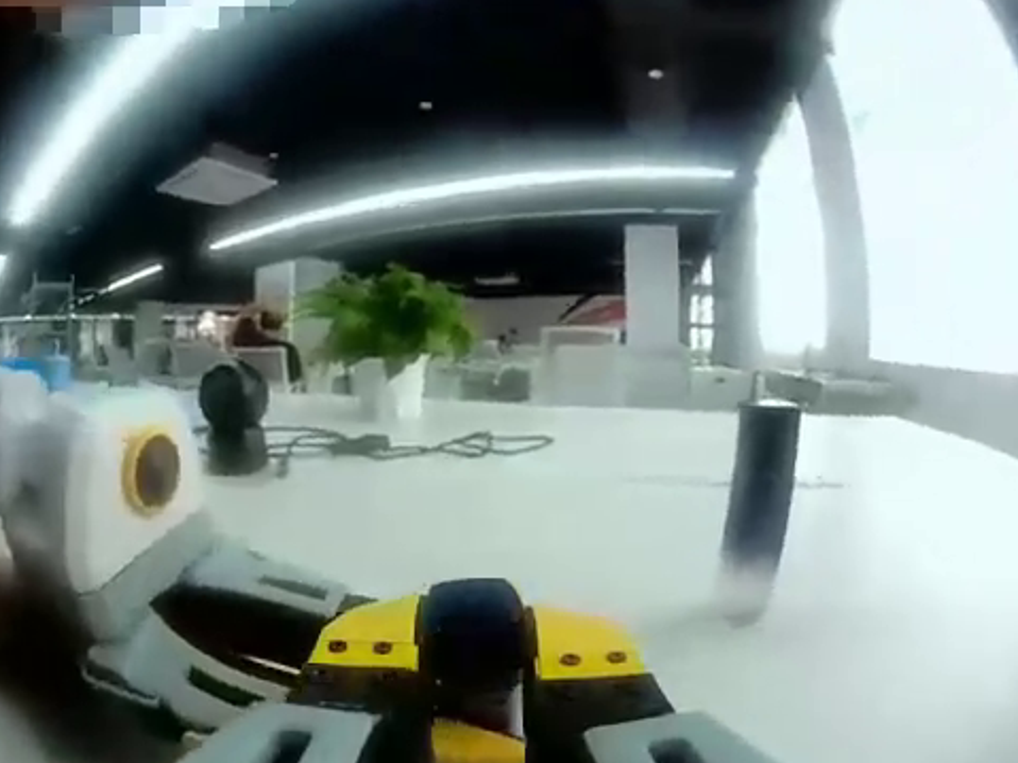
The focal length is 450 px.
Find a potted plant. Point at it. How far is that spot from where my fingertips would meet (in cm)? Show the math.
Where the fingertips would meet: pixel (533, 572), depth ≈ 12.8 cm
Potted plant: pixel (396, 319), depth ≈ 85.1 cm
Ahead = object depth − fingertip depth = 85.1 − 12.8 = 72.3 cm
Right of the fingertips ≈ -20.3 cm
Down from the fingertips ≈ -18.8 cm
Straight-line distance = √(ahead² + right² + down²) = √(72.3² + (-20.3)² + (-18.8)²) = 77.4 cm
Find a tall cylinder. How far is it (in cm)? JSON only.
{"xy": [768, 421], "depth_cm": 20.2}
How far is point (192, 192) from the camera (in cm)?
318.3
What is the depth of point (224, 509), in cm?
37.2
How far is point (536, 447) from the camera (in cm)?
68.1
